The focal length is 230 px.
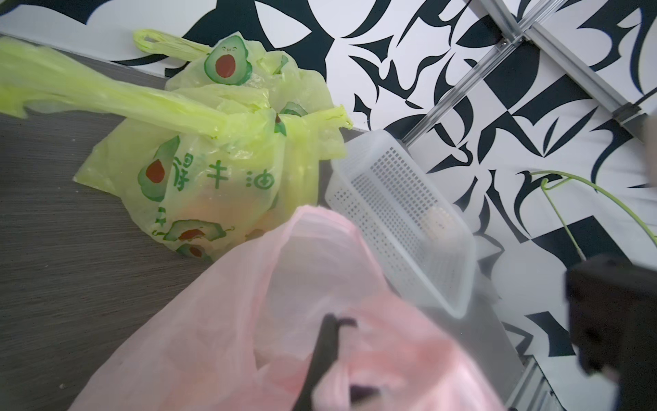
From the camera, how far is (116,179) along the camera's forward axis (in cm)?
23.9

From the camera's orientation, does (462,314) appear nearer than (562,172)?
Yes

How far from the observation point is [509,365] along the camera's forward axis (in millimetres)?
550

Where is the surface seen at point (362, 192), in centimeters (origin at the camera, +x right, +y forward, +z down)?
(6.8, 56.8, -1.1)

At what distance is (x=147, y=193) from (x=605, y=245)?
2.839ft

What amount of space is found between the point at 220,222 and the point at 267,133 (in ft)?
0.299

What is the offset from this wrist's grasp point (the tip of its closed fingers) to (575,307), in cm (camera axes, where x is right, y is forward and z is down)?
(12.6, 2.6, 0.4)

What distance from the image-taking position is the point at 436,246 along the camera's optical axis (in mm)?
593

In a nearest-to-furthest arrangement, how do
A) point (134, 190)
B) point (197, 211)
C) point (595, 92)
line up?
point (197, 211)
point (134, 190)
point (595, 92)

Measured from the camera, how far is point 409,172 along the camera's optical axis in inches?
22.91

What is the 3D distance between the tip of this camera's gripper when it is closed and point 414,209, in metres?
0.547

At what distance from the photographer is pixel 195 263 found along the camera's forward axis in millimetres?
300

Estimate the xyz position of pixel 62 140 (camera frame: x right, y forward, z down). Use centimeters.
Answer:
(-34.0, 28.6, -6.6)

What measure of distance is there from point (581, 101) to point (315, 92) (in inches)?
26.53

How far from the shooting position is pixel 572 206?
571 millimetres

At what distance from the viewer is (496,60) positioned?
2.255ft

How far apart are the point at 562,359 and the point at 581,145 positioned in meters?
0.506

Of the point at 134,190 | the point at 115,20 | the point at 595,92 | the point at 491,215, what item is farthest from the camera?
the point at 491,215

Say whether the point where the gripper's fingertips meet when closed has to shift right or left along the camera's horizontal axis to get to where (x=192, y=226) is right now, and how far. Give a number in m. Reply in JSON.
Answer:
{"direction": "left", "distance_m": 0.132}

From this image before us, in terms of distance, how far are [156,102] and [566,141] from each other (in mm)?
824

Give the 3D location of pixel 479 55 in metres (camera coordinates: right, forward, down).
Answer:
(0.437, 0.694, -0.402)

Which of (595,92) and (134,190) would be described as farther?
(595,92)

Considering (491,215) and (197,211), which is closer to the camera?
(197,211)

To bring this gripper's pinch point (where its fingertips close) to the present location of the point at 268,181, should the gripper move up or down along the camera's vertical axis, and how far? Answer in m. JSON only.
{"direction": "up", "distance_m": 0.065}

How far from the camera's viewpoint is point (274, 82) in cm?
30.0

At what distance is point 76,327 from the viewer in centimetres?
21.8

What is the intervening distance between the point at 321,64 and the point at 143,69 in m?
0.354
